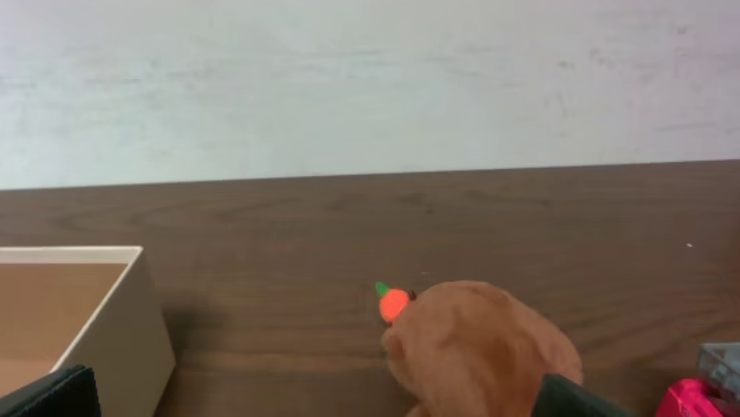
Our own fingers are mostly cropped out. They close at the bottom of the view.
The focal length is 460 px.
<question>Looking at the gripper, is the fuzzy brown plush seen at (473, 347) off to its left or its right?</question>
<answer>right</answer>
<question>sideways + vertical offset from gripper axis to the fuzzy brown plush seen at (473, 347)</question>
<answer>right by 8.4 cm, down by 7.5 cm</answer>
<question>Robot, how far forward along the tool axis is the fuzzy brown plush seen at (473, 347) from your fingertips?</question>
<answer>11.8 cm</answer>
